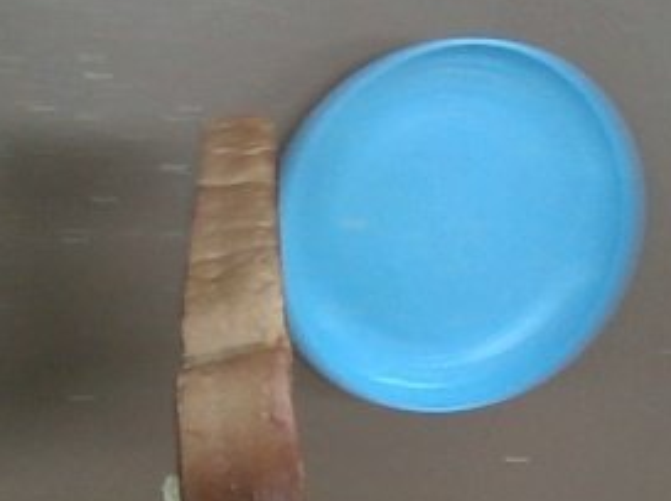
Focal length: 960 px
The distance from the camera to point x=419, y=229 is 501 millimetres.
As the crow flies, point x=662, y=431 to point x=659, y=239 is 125 millimetres.
The scene depth at point x=160, y=335 is 486 millimetres.
The camera sees point x=266, y=79 at a depth of 464 millimetres.
Between point x=261, y=254 and point x=662, y=431, the one that lies farther from the camera is point x=662, y=431.
